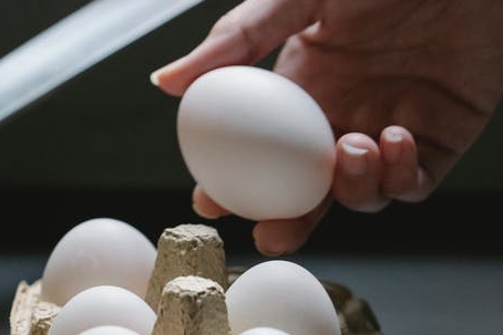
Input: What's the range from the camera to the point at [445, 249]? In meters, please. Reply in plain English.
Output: Its depth is about 0.889 metres.
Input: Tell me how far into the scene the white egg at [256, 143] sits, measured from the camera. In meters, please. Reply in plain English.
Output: Its depth is about 0.687 metres.
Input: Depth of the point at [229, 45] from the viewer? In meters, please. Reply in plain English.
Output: Approximately 0.753 metres.
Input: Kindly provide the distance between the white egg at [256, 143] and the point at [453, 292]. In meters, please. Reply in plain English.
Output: That's roughly 0.188 metres.
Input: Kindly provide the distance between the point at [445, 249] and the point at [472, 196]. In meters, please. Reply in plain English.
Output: My estimate is 0.061 metres.
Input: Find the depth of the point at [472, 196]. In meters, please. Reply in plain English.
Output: Its depth is about 0.939 metres.
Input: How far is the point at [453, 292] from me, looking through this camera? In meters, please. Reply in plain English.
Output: The point at [453, 292] sits about 0.842 metres away.
